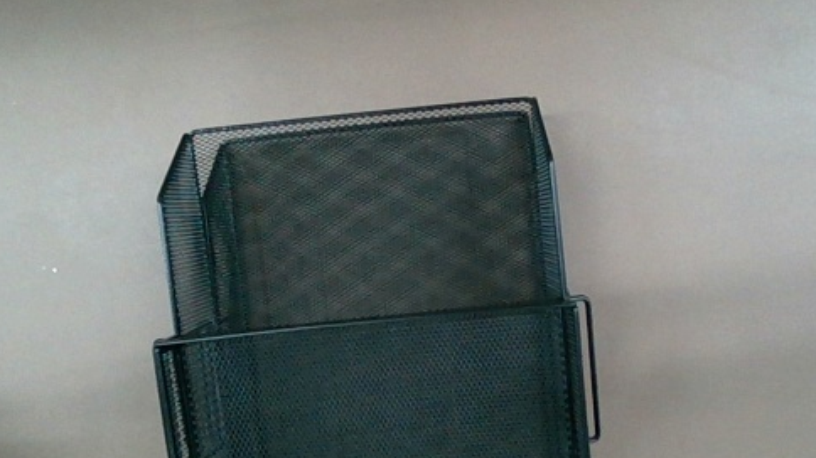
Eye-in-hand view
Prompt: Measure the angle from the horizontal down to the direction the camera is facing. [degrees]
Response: 87

